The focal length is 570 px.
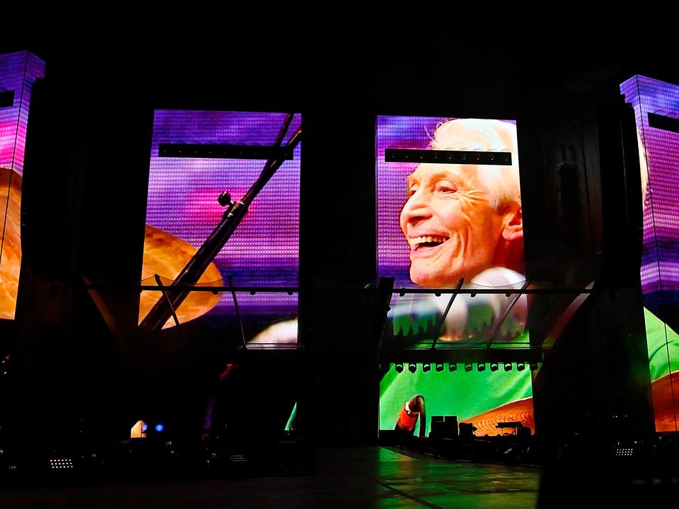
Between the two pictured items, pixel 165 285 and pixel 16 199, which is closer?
pixel 165 285

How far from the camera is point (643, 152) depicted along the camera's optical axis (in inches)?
806

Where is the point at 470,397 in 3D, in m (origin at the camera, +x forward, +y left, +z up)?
(18.55, -4.27, -4.67)

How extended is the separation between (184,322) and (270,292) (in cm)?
270

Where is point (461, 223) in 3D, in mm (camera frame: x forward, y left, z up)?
(18398, -3939, 1019)

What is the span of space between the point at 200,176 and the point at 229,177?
92cm

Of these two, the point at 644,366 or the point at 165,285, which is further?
the point at 644,366

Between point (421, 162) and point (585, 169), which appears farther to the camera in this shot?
point (421, 162)

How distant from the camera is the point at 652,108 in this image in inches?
836

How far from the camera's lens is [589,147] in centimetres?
1495

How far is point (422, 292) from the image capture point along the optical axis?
48.3ft

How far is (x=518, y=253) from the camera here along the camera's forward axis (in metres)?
18.4

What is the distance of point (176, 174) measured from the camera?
18.4 meters

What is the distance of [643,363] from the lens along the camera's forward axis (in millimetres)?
18633

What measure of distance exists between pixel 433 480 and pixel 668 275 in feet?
55.9

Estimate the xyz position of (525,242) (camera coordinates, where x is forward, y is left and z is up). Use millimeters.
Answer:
(18953, -6184, 414)

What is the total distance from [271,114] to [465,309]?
8966 millimetres

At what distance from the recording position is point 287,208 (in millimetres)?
18346

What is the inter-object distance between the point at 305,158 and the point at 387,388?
315 inches

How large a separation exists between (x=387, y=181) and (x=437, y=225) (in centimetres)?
222

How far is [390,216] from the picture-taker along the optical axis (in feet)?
60.9
